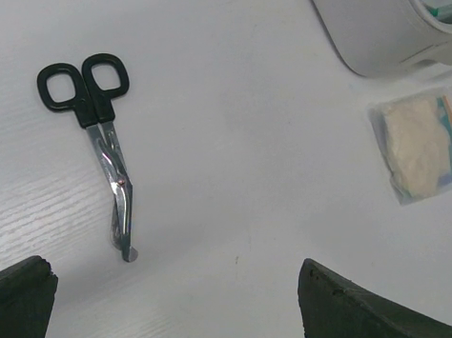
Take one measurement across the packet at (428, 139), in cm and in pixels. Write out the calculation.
Physical size: about 9.3 cm
Edge pixels: (415, 95), (444, 191)
Size in the image = sqrt((444 - 415)^2 + (191 - 95)^2) = 100 px
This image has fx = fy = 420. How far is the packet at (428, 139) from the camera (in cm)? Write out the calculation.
Depth = focal length * physical size / size in the image = 420 * 9.3 / 100 = 39.1 cm
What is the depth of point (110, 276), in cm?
28.3
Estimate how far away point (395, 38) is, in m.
0.313
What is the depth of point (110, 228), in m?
0.286
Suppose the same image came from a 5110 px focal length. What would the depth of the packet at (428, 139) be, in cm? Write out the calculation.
Depth = focal length * physical size / size in the image = 5110 * 9.3 / 100 = 475.2 cm
